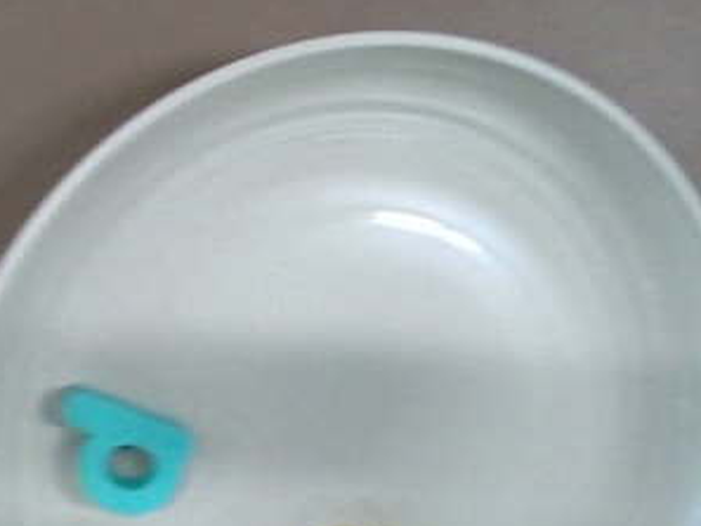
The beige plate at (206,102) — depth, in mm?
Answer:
189 millimetres
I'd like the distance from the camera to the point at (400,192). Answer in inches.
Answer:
8.8 inches
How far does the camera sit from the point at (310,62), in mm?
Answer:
194 millimetres
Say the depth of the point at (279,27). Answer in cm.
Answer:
21.5 centimetres
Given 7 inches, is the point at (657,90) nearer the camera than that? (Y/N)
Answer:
N
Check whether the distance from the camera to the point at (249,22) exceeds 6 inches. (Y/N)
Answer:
Y
